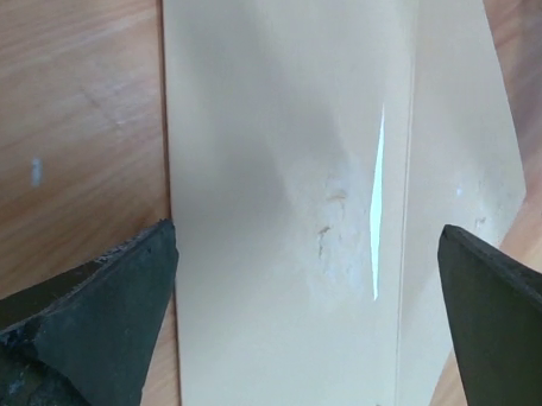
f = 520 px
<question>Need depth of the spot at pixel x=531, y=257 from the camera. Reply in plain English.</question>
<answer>12.2 in from the camera.</answer>
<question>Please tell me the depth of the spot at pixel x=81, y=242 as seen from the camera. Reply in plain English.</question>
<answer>Maybe 5.6 in.</answer>
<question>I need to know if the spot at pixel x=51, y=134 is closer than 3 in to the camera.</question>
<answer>No.</answer>
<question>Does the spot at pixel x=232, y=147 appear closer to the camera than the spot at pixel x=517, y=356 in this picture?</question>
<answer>No.</answer>
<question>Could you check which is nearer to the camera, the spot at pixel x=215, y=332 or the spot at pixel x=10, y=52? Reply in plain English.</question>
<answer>Should be the spot at pixel x=10, y=52.</answer>
